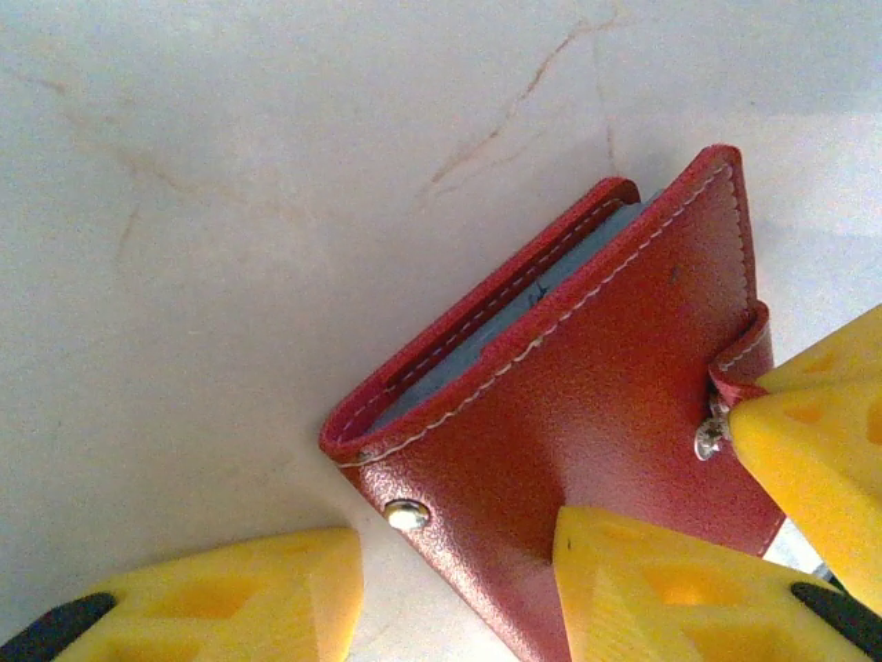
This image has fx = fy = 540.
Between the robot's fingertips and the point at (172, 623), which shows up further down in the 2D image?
In the 2D image, the point at (172, 623) appears further down.

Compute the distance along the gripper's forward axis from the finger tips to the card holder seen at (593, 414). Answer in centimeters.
Around 0.6 centimeters to go.

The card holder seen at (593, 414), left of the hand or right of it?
Hmm, right.

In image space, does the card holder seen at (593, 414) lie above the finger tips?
Yes.

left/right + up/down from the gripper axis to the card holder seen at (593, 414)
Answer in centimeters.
Go 2.4 centimeters right and 2.0 centimeters up.

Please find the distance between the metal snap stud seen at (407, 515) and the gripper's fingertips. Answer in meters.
Distance is 0.018 meters.

